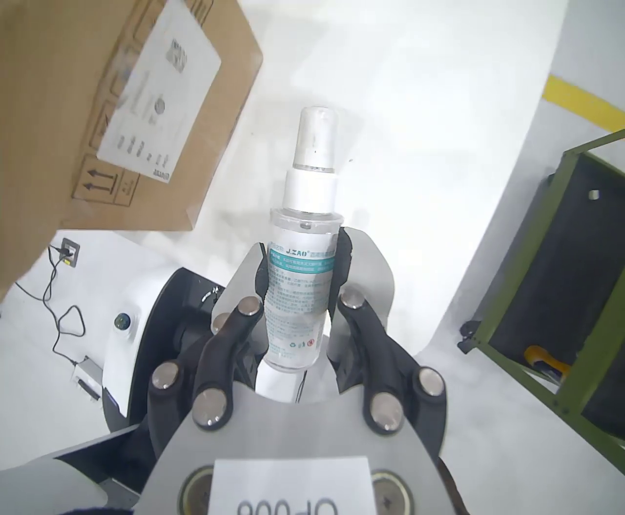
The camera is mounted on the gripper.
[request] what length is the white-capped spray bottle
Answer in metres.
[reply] 0.135 m
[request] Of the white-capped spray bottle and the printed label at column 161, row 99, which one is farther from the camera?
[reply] the printed label
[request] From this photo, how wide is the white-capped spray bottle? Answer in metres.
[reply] 0.032 m
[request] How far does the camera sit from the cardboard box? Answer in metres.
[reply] 0.106 m
